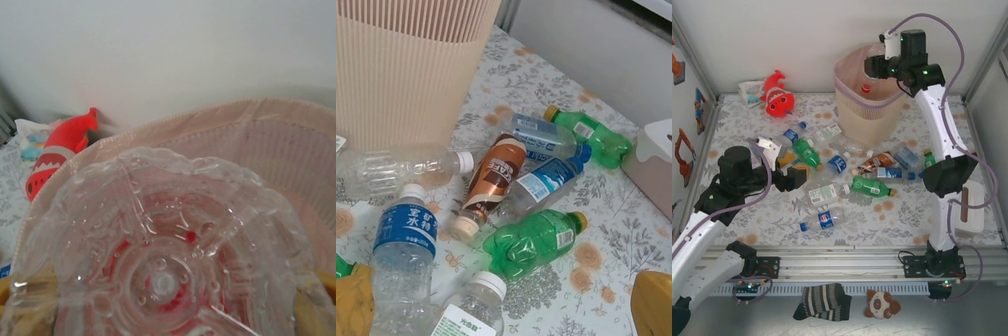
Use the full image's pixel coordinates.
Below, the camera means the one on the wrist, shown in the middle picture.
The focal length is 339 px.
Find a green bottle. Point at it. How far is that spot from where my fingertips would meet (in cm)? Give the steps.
Where the fingertips would meet: at (501, 290), depth ≈ 9.3 cm
Green bottle: at (537, 240), depth ≈ 37.7 cm
Ahead = object depth - fingertip depth = 37.7 - 9.3 = 28.4 cm
Right of the fingertips ≈ 4.6 cm
Down from the fingertips ≈ 5.0 cm
Distance = √(ahead² + right² + down²) = √(28.4² + 4.6² + 5.0²) = 29.2 cm
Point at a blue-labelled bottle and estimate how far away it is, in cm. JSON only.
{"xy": [405, 233], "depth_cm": 33.7}
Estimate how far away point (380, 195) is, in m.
0.43
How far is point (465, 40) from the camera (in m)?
0.35
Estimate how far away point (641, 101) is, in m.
0.84
